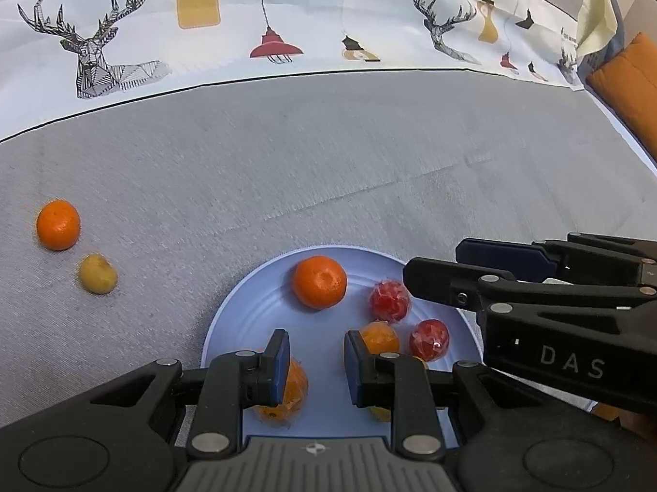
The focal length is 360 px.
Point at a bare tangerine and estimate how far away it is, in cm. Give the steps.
Location: (320, 282)
Endpoints: (307, 258), (331, 307)
Size in the image = √((331 − 307)² + (307 − 258)²) = 55 px
Physical size ≈ 3.9 cm
Depth = focal length × physical size / size in the image = 360 × 3.9 / 55 = 25.5 cm
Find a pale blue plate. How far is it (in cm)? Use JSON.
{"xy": [242, 316], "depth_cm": 23.5}
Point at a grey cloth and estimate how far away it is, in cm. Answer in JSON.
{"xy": [329, 181], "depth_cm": 34.5}
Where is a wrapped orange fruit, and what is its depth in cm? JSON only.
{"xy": [380, 337], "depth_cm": 23.0}
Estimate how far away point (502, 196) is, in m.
0.399
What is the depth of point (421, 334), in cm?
25.1
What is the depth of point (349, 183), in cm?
35.0
